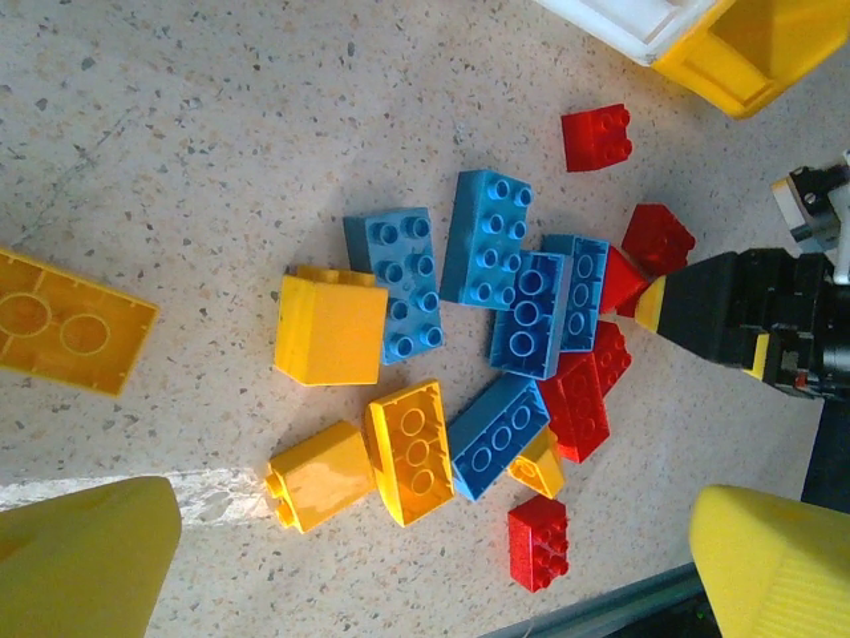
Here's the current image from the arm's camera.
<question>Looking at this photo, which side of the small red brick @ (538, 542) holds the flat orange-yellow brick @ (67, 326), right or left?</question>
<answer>Left.</answer>
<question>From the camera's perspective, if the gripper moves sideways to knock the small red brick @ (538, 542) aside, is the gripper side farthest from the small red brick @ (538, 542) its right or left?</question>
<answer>Left.</answer>
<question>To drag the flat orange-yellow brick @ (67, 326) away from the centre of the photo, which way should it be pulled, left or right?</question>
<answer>Left.</answer>
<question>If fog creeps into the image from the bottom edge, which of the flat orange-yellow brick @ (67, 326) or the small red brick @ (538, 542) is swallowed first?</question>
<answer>The small red brick.</answer>
